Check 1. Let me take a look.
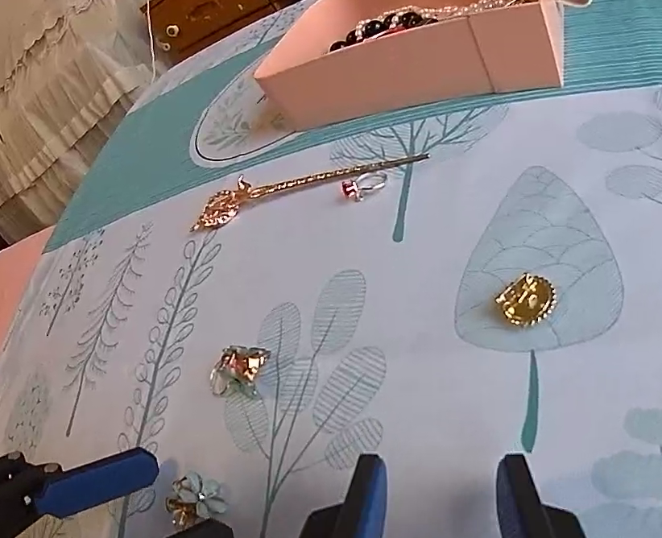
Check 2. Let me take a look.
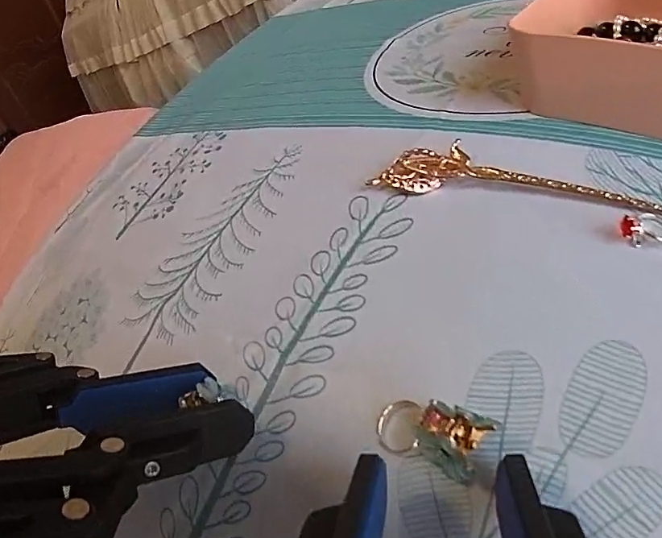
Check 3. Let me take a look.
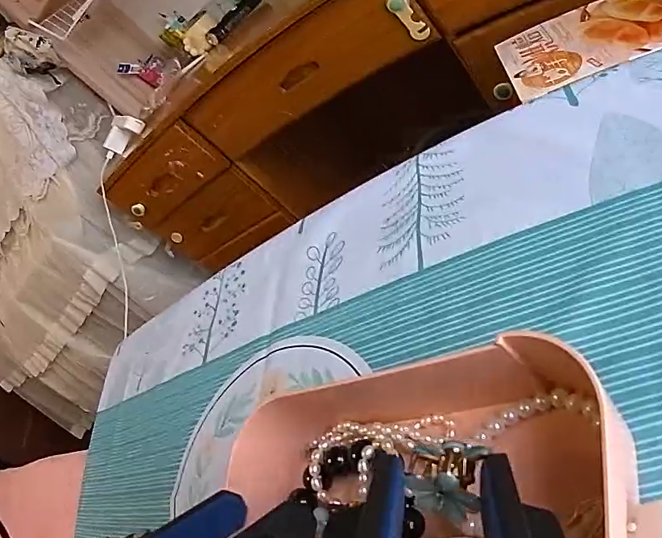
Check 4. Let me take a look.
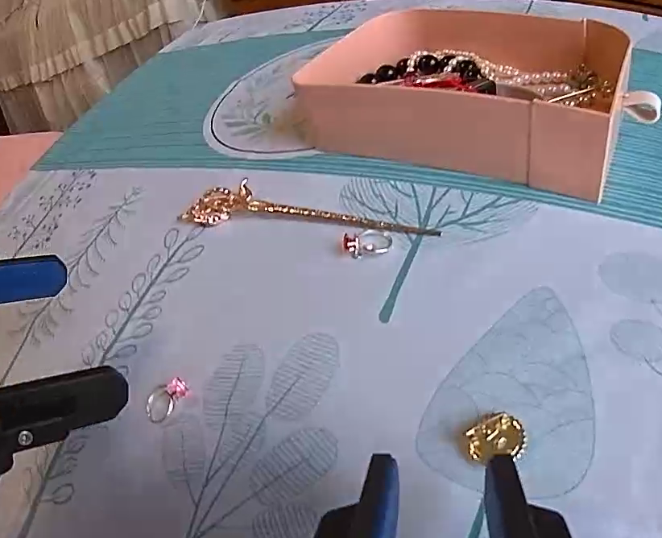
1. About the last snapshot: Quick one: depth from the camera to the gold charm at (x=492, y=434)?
About 148 millimetres.
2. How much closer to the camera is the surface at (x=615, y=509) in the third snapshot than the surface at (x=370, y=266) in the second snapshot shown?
90 millimetres.
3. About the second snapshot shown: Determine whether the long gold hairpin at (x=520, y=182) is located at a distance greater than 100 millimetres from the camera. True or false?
True.
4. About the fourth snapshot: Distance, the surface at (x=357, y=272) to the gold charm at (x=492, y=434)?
About 96 millimetres.
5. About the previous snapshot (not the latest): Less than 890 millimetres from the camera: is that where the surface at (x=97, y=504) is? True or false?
True.
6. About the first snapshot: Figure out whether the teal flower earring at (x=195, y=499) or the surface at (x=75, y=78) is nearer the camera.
The teal flower earring at (x=195, y=499).
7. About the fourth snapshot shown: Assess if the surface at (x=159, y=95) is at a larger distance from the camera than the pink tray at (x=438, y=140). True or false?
True.
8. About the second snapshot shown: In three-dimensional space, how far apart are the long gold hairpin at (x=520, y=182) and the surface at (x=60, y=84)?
About 2802 millimetres.
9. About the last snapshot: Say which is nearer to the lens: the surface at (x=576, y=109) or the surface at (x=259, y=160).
The surface at (x=576, y=109).
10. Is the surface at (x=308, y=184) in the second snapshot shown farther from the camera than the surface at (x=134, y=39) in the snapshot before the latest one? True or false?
False.
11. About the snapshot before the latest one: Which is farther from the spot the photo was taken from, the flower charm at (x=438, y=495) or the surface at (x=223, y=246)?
The surface at (x=223, y=246).
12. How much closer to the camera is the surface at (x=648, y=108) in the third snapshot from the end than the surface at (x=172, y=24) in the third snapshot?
1067 millimetres.
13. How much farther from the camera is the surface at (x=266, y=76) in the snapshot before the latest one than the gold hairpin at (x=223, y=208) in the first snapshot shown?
549 millimetres.
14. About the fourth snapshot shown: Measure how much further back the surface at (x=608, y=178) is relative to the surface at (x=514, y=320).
About 41 millimetres.
